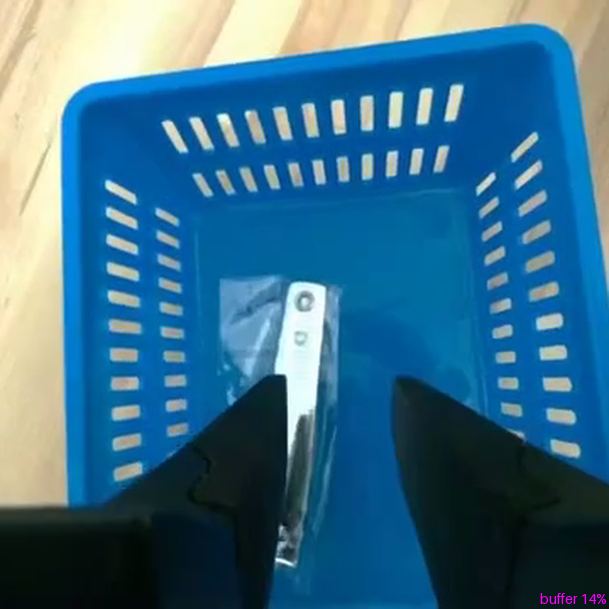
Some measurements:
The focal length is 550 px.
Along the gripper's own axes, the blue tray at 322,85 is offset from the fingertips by 0 cm left, 6 cm up and 4 cm forward.
